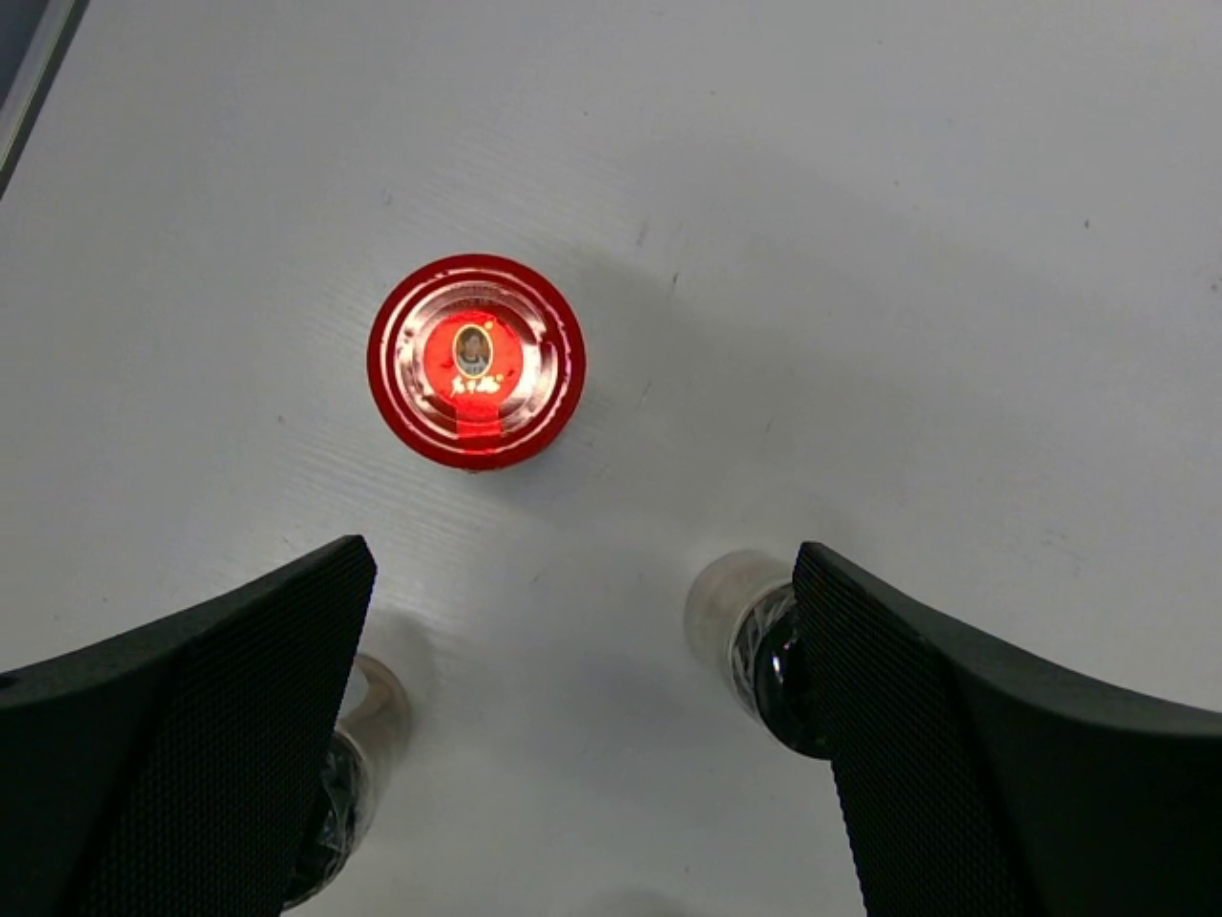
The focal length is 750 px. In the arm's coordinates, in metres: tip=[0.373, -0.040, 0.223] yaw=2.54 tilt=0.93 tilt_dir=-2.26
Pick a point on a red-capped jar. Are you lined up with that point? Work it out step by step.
Red-capped jar: pixel (478, 348)
Spot straight below the gripper: (549, 518)
Gap right in the picture ~ -0.026 m
Gap up in the picture ~ 0.055 m
Picture right, in the arm's axes = (cos(yaw), sin(yaw)) = (cos(2.54), sin(2.54)) = (-0.824, 0.566)
Picture up, in the arm's axes = (-sin(yaw), cos(yaw)) = (-0.566, -0.824)
Move = gap right * picture right + gap up * picture up = -0.026 * (-0.824, 0.566) + 0.055 * (-0.566, -0.824) = (-0.010, -0.060) m
Target = tip + move = (0.373, -0.040) + (-0.010, -0.060) = (0.363, -0.100) m
Length of the move = sqrt((-0.010)**2 + (-0.060)**2) = 0.061 m
Lined up (within 0.02 m)? 0.061 >= 0.02, so no
